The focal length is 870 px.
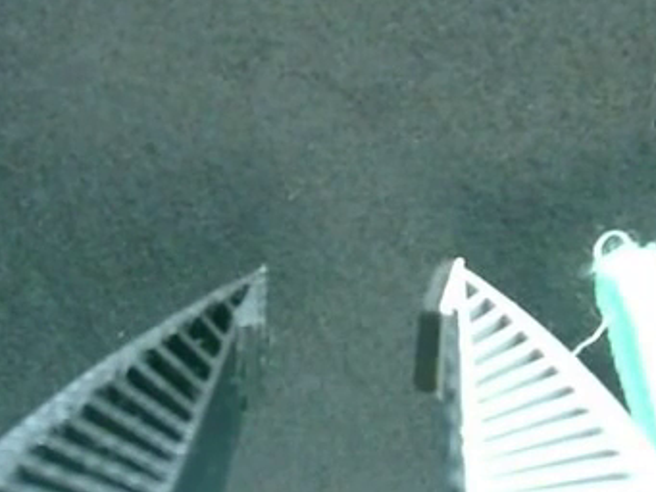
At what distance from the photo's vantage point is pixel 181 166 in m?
0.192

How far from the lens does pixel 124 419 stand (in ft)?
0.329

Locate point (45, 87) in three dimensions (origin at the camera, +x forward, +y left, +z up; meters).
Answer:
(0.199, 0.065, 0.037)

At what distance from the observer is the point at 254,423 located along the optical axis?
17.9cm

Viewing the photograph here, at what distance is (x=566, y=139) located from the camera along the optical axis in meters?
0.184

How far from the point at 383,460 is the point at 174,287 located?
0.056m

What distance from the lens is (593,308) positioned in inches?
6.97

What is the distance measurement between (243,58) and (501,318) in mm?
102

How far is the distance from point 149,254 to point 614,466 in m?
0.119

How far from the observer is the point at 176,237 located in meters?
0.189

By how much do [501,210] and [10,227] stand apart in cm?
10.7

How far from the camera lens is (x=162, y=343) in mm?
114

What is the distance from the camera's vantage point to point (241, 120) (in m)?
0.193

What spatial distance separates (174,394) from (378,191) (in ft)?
0.295

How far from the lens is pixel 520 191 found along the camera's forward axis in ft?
0.601

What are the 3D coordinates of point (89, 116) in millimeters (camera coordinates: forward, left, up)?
(197, 54, 29)

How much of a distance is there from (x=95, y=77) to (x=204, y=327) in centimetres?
10.1

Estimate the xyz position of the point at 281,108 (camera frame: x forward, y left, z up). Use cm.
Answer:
(19.3, 1.0, 3.1)
